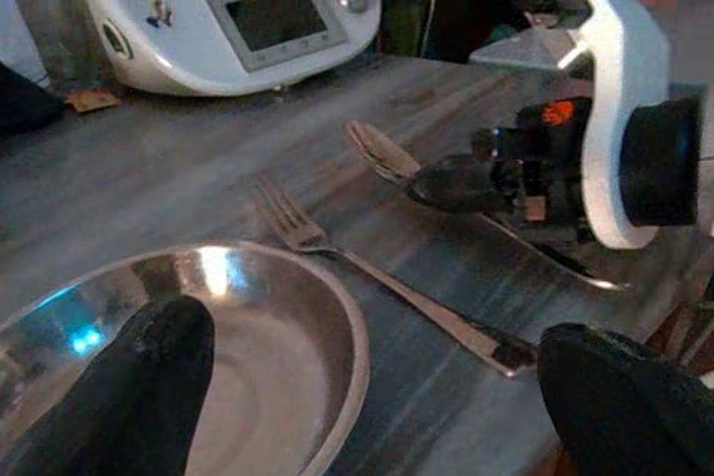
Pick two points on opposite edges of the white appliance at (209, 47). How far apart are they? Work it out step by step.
Actual size ≈ 24.9 cm
Edge pixels: (106, 47), (363, 47)
Apparent size = 363 − 106 = 257 px
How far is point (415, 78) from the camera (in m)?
0.48
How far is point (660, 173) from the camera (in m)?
0.17
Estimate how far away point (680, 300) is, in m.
0.22
